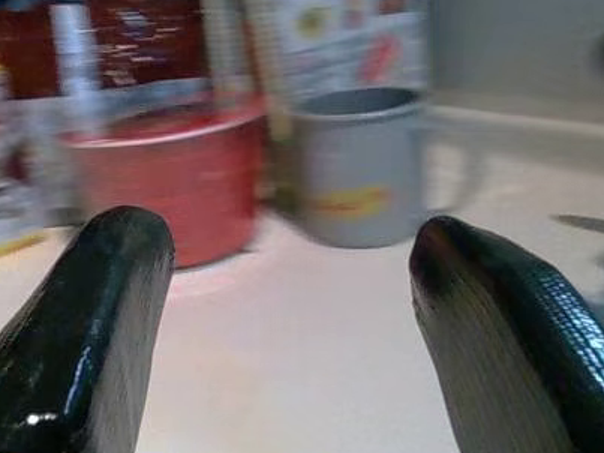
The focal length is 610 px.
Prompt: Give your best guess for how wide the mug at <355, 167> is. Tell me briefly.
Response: The mug at <355, 167>: about 0.076 metres.

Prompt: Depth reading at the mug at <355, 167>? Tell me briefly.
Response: Approximately 0.339 metres.

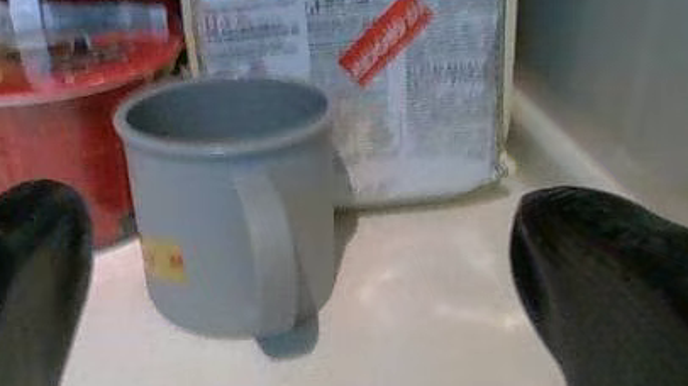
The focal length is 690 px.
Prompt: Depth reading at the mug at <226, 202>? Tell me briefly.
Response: Approximately 0.228 metres.

